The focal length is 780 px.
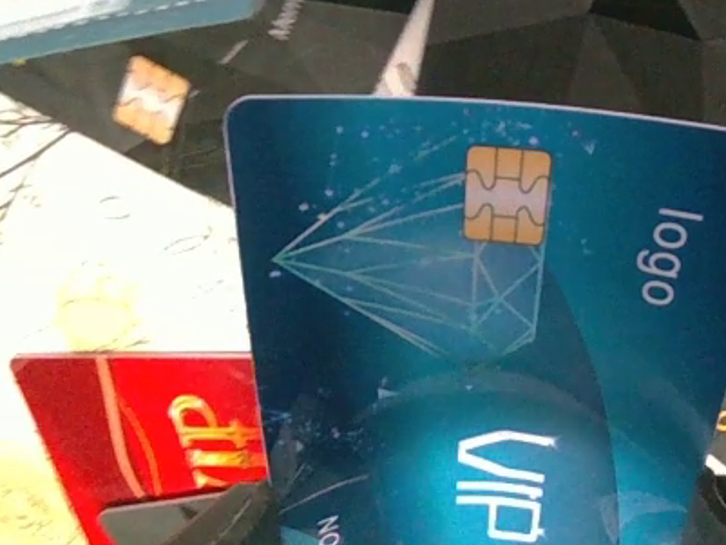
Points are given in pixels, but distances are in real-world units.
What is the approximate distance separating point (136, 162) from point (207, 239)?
0.051ft

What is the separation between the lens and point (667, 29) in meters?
0.091

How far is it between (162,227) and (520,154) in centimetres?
7.0

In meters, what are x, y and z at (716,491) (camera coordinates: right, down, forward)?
(0.038, 0.024, 0.080)

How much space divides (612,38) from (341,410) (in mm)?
56

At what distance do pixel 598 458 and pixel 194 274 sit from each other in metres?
0.071

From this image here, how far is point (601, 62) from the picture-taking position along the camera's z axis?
95 mm

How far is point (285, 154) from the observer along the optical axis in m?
0.076

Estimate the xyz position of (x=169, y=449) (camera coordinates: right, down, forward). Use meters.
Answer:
(-0.035, 0.033, 0.151)

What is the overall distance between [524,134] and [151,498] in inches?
4.63

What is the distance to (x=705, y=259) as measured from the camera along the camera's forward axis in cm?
7.4

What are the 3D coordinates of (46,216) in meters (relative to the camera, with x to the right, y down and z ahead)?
(-0.049, -0.009, 0.131)

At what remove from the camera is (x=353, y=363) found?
0.290 ft

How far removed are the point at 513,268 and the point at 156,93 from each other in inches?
2.44

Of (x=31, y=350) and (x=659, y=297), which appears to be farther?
(x=31, y=350)

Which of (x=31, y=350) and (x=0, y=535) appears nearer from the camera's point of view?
(x=31, y=350)

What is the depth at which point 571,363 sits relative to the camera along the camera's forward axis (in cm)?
8.5

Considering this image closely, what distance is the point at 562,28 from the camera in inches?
3.74

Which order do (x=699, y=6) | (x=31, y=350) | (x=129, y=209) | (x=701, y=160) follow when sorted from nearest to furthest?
(x=701, y=160)
(x=699, y=6)
(x=129, y=209)
(x=31, y=350)

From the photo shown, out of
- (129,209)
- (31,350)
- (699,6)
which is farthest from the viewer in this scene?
(31,350)

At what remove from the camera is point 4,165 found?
12.8cm

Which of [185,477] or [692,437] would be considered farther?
[185,477]

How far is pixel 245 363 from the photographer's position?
0.136 metres
